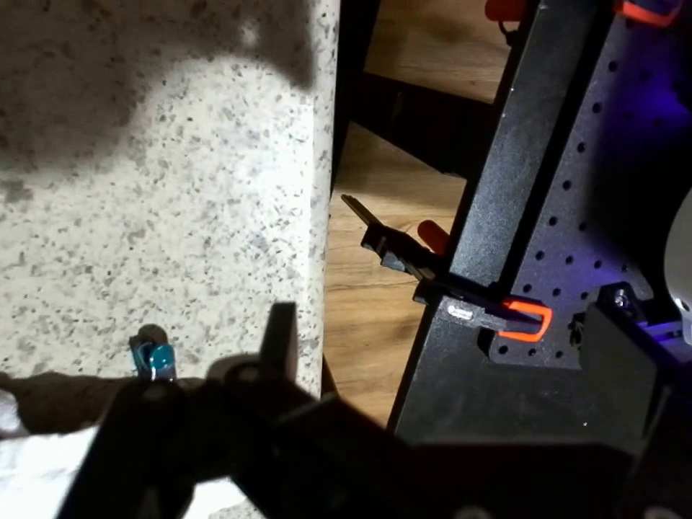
(1) Between point 60,468 and the teal peg at pixel 162,357, how far is it?
Solution: about 0.087 m
(2) Camera distance of point 155,30?
Solution: about 0.258 m
(3) Give me the depth of point 304,359.
Solution: about 0.358 m
(4) How far back from the lens is the teal peg at pixel 162,357?
Solution: about 0.320 m
(5) How far is point 60,468 from where the picture was taken?
Solution: about 0.312 m
(6) Point 685,280 or point 194,101: which one is nearer the camera?
Solution: point 194,101
(7) Estimate depth: point 351,251.
Solution: about 1.351 m
(8) Along the viewing direction, how far away is point 30,63?
Solution: about 0.250 m
